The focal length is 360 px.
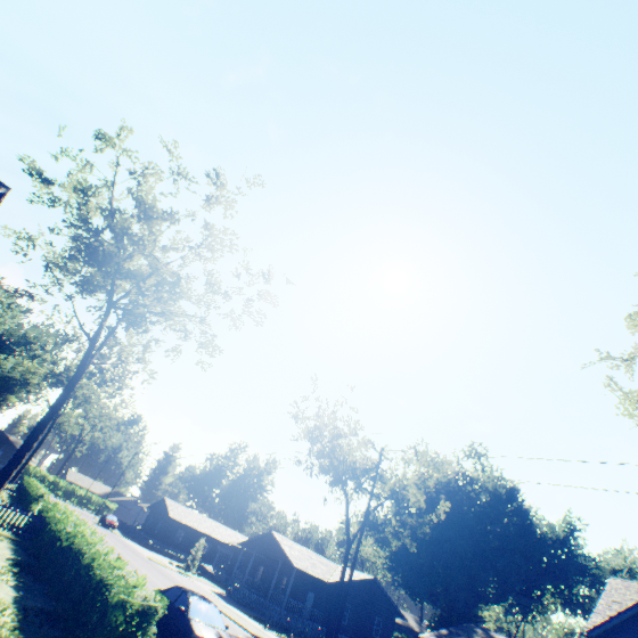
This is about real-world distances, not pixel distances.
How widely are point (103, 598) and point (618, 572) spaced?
303 ft

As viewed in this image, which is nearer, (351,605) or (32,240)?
(32,240)

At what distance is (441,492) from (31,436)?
50.0 m

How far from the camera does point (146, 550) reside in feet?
141

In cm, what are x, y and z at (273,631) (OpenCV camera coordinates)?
(-337, 2317, 2659)

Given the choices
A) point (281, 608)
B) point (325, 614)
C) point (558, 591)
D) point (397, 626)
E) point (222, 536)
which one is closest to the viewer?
point (281, 608)

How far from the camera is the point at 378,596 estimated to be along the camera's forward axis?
128 ft

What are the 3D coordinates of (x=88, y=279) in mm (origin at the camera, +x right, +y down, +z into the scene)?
(-17080, -2878, 26515)

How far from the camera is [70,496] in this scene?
234 ft

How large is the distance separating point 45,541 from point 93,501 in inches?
2829

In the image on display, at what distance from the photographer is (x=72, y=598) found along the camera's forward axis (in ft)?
33.9

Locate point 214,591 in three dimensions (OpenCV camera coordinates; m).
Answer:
(-10.03, 26.13, 34.27)

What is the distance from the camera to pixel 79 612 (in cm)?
888

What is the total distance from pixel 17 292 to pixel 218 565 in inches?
2007

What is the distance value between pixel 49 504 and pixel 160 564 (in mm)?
18119

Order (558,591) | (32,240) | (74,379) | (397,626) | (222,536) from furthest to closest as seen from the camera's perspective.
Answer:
(397,626)
(222,536)
(558,591)
(32,240)
(74,379)

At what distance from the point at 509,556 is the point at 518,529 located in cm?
593

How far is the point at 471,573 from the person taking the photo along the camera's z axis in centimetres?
4979

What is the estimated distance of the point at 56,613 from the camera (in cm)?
1021

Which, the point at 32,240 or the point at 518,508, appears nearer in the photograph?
the point at 32,240

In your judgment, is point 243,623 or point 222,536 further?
point 222,536

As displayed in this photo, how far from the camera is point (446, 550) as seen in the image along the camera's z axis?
1928 inches

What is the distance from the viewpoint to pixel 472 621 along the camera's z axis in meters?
47.4
